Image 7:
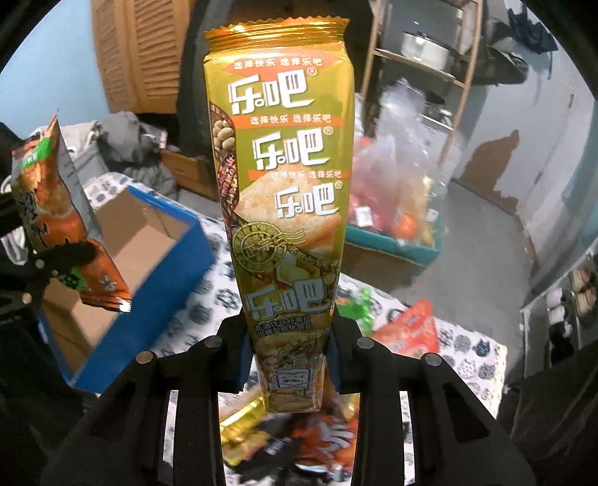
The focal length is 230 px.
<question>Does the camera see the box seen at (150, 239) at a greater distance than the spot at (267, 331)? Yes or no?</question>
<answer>yes</answer>
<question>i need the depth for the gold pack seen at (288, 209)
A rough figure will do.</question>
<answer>0.06 metres</answer>
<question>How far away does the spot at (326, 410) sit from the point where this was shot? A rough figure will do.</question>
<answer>0.22 metres</answer>
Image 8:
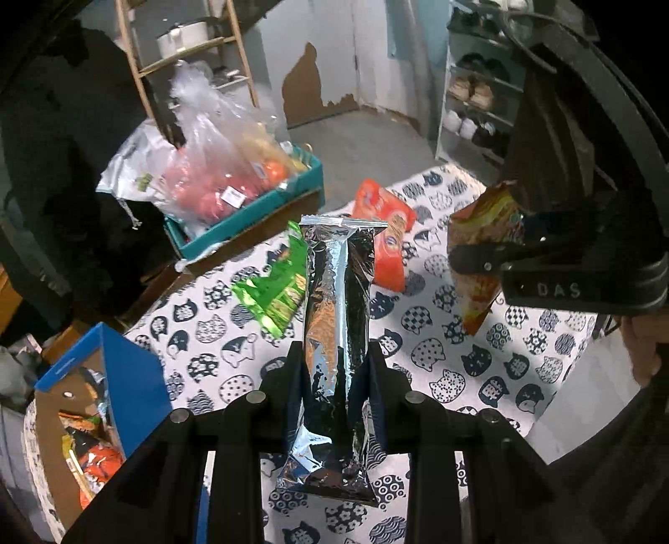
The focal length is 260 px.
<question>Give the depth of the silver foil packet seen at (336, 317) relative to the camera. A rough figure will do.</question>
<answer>0.11 metres</answer>
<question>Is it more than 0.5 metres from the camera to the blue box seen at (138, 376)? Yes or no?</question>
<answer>no</answer>
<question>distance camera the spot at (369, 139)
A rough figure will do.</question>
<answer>1.30 metres</answer>
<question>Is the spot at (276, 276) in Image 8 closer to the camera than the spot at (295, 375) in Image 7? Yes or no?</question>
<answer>no</answer>
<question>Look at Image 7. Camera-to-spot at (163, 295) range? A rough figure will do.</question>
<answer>0.28 metres</answer>
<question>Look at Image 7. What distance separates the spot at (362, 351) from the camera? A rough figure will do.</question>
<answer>0.07 metres</answer>
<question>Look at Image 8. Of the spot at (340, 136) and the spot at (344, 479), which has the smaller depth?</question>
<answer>the spot at (344, 479)</answer>
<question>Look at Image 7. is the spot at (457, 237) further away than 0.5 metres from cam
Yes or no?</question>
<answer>yes</answer>
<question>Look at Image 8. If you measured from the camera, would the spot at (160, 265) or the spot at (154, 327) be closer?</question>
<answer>the spot at (154, 327)</answer>
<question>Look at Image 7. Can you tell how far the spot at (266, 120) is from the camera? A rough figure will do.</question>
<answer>0.05 metres</answer>
